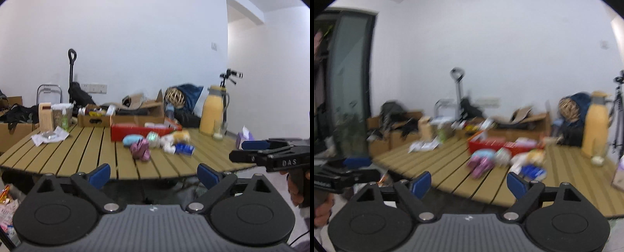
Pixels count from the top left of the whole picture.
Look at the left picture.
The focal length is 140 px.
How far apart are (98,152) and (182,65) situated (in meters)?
1.296

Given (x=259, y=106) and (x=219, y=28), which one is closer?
(x=219, y=28)

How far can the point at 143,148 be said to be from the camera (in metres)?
0.451

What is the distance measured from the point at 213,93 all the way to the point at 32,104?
64.73 inches

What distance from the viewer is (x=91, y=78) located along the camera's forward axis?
3.964 feet

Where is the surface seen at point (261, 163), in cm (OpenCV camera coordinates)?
(14.5, 4.6, 15.3)

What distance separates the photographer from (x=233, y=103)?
2498 millimetres

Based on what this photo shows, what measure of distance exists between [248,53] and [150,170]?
290.8 centimetres

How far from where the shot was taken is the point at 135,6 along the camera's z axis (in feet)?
3.528

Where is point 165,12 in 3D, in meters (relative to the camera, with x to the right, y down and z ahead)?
(0.118, -1.250, 1.174)

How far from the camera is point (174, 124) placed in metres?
0.743

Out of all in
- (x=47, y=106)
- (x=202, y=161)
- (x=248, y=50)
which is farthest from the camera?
(x=248, y=50)

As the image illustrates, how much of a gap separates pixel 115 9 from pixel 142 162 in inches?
57.97

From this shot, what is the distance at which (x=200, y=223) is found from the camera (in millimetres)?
49

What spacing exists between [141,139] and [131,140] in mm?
94

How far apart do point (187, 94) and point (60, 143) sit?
44.10 inches

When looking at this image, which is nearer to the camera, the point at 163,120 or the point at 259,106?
the point at 163,120

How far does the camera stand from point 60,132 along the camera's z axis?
58.6cm

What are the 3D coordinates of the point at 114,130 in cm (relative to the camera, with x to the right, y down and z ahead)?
(-16.3, 0.2, 57.5)

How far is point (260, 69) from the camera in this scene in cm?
186.1

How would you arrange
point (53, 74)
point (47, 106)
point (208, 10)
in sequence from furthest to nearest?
point (208, 10) > point (53, 74) > point (47, 106)

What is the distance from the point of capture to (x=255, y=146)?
0.738 feet

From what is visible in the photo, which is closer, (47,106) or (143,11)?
(47,106)
